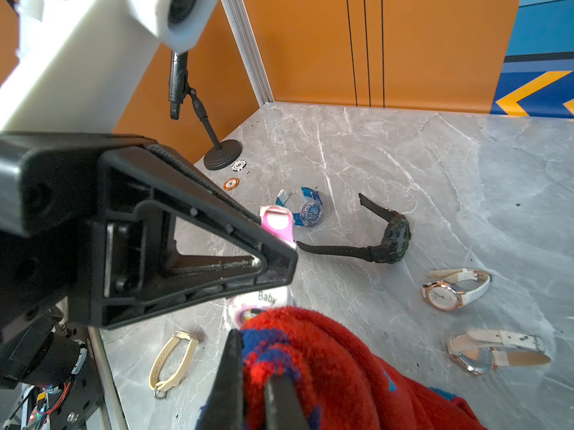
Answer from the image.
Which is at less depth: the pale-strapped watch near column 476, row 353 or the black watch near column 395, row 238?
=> The pale-strapped watch.
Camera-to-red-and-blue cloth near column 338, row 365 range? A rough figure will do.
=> 86 mm.
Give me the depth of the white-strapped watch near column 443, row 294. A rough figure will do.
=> 280 mm.
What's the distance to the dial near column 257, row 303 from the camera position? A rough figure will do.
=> 111 mm.
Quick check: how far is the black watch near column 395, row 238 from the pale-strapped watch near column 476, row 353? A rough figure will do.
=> 121 mm.
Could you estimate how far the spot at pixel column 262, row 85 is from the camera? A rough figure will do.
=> 816 mm.
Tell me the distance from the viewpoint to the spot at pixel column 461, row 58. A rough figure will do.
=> 464 mm.
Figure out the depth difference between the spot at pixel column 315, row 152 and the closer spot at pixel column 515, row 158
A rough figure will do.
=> 161 mm.
